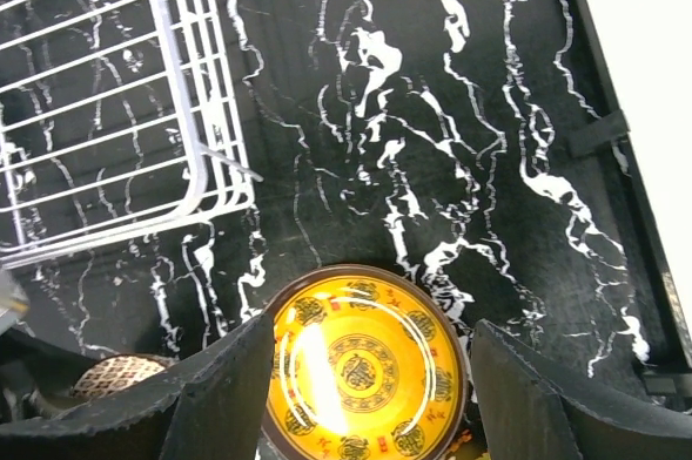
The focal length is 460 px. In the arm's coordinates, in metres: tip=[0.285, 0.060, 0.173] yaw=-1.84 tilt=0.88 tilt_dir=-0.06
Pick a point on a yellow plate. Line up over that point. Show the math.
Yellow plate: at (367, 384)
Spot straight below the gripper: (426, 298)
Gap right in the picture: about -0.043 m
Gap up in the picture: about -0.061 m
Picture right, in the arm's axes = (cos(yaw), sin(yaw)) = (cos(-1.84), sin(-1.84)) = (-0.266, -0.964)
Picture up, in the arm's axes = (-sin(yaw), cos(yaw)) = (0.964, -0.266)
Move = gap right * picture right + gap up * picture up = -0.043 * (-0.266, -0.964) + (-0.061) * (0.964, -0.266) = (-0.047, 0.058) m
Target = tip + move = (0.285, 0.060) + (-0.047, 0.058) = (0.238, 0.118) m
Length of the move = sqrt((-0.047)^2 + 0.058^2) = 0.075 m
Lined up to begin with (within 0.02 m)? 0.075 >= 0.02, so no
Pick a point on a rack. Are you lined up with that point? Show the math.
Rack: at (146, 169)
Spot straight below the gripper: (426, 298)
Gap right in the picture: about -0.214 m
Gap up in the picture: about 0.095 m
Picture right, in the arm's axes = (cos(yaw), sin(yaw)) = (cos(-1.84), sin(-1.84)) = (-0.266, -0.964)
Picture up, in the arm's axes = (-sin(yaw), cos(yaw)) = (0.964, -0.266)
Move = gap right * picture right + gap up * picture up = -0.214 * (-0.266, -0.964) + 0.095 * (0.964, -0.266) = (0.149, 0.181) m
Target = tip + move = (0.285, 0.060) + (0.149, 0.181) = (0.434, 0.241) m
Length of the move = sqrt(0.149^2 + 0.181^2) = 0.234 m
Lined up (within 0.02 m)? 0.234 >= 0.02, so no
